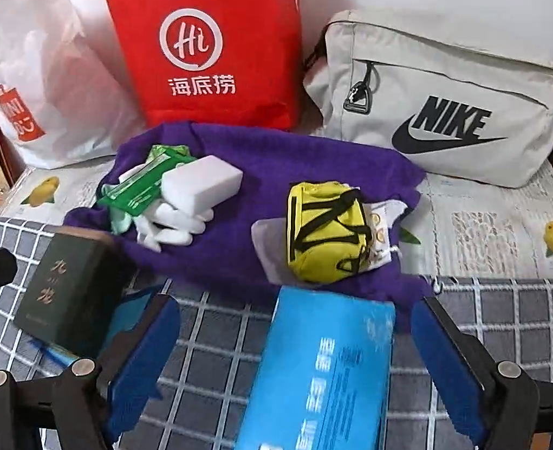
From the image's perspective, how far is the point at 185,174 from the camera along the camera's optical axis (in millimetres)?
332

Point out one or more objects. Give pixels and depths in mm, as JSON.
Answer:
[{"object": "blue packet", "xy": [317, 394], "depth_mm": 192}, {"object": "yellow pouch", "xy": [327, 231], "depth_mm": 302}, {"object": "red paper bag", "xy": [208, 31], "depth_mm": 337}, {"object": "grey Nike bag", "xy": [441, 96], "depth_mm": 323}]

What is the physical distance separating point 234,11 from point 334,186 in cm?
22.5

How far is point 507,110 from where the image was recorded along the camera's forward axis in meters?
0.309

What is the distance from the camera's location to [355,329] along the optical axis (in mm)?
217

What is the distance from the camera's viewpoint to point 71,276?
263 mm

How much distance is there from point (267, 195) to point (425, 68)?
0.775ft

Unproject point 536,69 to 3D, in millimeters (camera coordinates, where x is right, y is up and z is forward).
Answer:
(322, 191, 287)

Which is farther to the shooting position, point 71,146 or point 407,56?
point 71,146

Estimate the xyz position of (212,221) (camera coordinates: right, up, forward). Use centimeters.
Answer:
(-7.0, 0.4, 36.3)

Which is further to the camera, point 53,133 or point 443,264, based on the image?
point 53,133

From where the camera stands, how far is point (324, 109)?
0.424 m

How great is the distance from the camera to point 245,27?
1.078 feet

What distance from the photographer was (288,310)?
0.773 feet

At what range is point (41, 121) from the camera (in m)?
0.367

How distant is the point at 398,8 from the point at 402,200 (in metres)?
0.304

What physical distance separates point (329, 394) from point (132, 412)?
14.9cm

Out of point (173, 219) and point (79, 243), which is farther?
point (173, 219)
